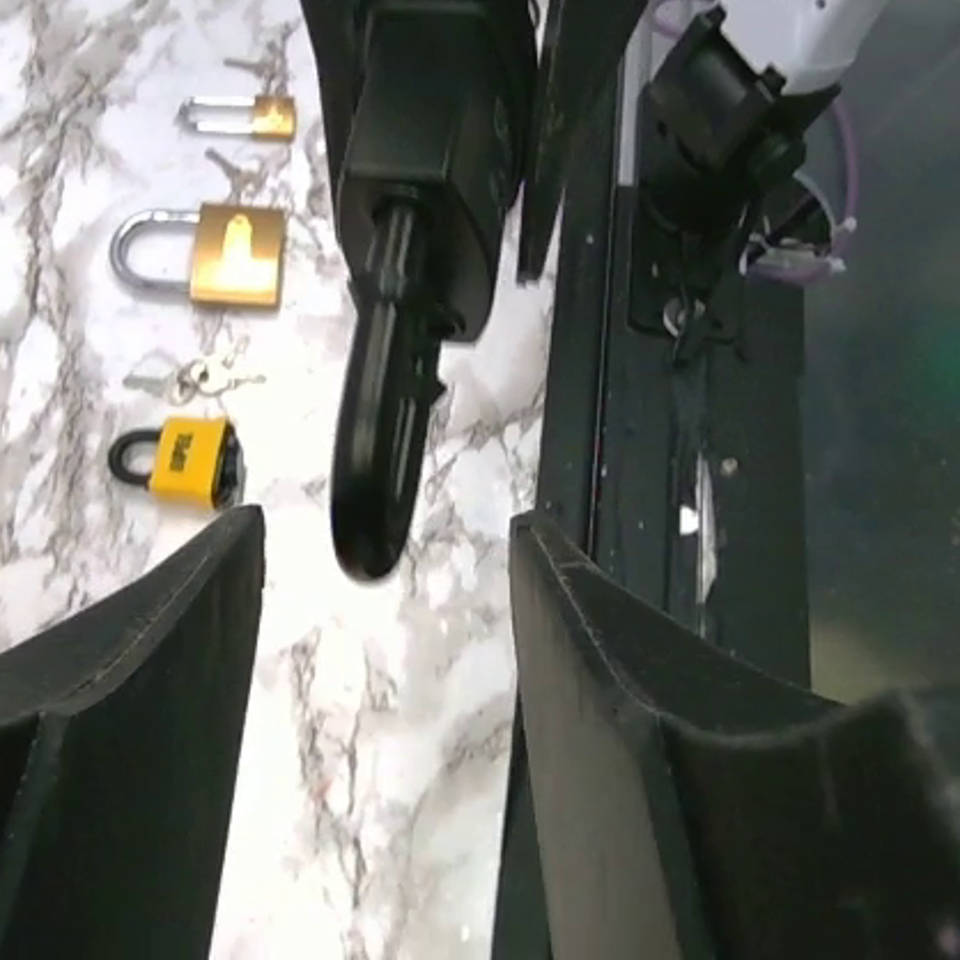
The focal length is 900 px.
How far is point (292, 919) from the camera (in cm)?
41.5
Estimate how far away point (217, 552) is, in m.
0.12
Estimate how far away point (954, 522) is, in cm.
53.4
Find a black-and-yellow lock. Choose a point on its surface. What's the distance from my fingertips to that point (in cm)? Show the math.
Where the fingertips would meet: at (385, 533), depth ≈ 14.9 cm
Black-and-yellow lock: at (196, 453), depth ≈ 46.6 cm
Ahead = object depth − fingertip depth = 46.6 − 14.9 = 31.7 cm
Right of the fingertips ≈ -11.2 cm
Down from the fingertips ≈ -0.1 cm
Total distance = √(ahead² + right² + down²) = √(31.7² + (-11.2)² + (-0.1)²) = 33.6 cm
